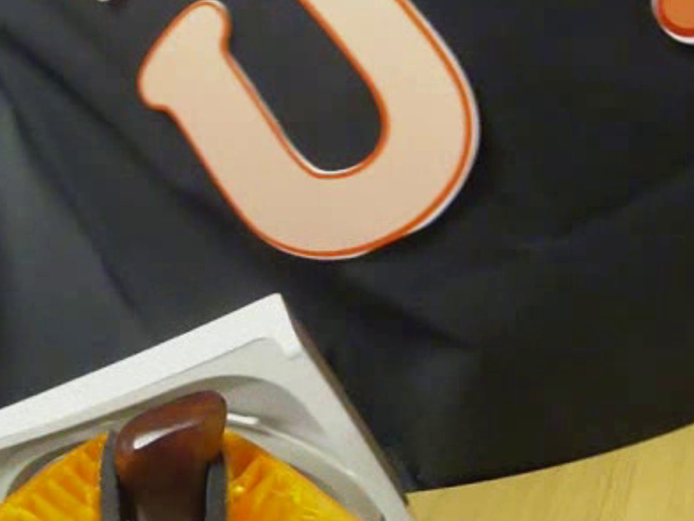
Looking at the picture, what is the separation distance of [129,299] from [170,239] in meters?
0.13

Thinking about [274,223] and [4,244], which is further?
[4,244]

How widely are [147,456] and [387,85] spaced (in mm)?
384

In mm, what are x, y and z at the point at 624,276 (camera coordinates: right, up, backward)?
(228, -23, -419)

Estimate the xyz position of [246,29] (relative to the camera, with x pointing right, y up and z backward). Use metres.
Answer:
(-0.084, 0.242, -0.477)

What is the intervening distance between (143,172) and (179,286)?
0.647 ft

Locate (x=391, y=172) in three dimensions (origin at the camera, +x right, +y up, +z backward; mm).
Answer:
(39, 81, -469)

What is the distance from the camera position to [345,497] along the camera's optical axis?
21.8cm

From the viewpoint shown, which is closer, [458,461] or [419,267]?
[419,267]

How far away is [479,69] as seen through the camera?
387mm

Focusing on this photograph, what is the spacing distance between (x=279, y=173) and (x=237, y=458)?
17.47 inches

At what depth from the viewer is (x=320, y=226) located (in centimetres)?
54.6

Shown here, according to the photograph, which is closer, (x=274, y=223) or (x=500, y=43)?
(x=500, y=43)

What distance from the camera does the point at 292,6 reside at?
17.24 inches

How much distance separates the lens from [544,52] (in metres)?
0.36

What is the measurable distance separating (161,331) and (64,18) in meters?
0.55

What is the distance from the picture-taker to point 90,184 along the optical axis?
2.610 ft

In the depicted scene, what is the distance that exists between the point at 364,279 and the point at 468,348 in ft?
0.43

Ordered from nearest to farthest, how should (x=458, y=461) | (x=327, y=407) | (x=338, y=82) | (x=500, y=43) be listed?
(x=327, y=407), (x=500, y=43), (x=338, y=82), (x=458, y=461)

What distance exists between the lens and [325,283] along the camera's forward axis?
0.61 metres

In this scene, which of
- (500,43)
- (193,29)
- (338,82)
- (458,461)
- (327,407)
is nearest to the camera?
(327,407)

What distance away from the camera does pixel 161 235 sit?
766 millimetres

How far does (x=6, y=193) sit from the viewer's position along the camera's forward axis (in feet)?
2.51
